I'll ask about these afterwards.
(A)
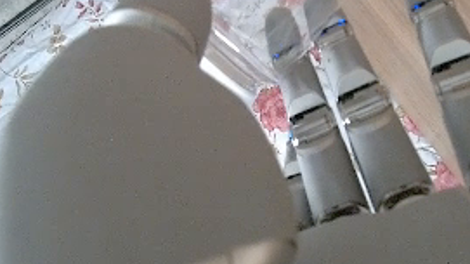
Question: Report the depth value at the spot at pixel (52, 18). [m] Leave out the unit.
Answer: 0.839

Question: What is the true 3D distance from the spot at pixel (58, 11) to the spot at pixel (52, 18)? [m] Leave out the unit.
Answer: 0.017

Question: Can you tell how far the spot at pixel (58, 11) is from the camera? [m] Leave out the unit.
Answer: 0.837

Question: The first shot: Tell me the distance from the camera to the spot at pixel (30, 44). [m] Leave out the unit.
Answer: 0.849

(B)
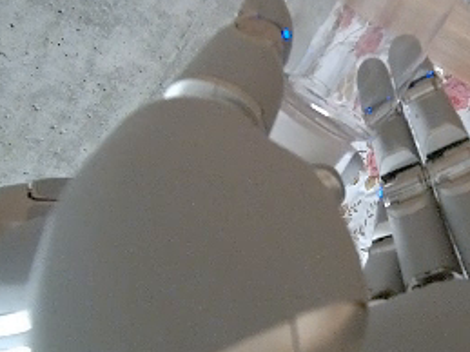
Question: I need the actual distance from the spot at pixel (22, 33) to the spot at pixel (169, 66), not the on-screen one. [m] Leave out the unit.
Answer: 0.221

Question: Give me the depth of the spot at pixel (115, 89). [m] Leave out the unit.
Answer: 0.835

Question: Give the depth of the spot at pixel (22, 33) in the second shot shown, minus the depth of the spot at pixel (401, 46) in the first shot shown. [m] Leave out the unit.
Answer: 0.337

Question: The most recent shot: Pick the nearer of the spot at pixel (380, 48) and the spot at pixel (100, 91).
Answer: spot at pixel (380, 48)

